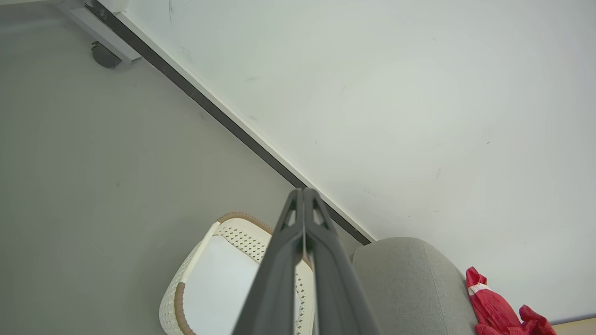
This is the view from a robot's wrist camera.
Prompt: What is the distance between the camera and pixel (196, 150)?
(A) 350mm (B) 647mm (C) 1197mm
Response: B

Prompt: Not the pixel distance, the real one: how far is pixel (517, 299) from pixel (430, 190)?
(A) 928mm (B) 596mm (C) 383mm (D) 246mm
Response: A

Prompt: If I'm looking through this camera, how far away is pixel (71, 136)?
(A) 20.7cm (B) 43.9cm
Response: B

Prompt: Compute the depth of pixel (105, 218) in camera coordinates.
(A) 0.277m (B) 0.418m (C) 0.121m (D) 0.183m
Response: B

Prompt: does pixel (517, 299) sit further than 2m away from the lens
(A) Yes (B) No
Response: B

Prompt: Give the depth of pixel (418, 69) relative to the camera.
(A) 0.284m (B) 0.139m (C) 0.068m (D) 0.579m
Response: D

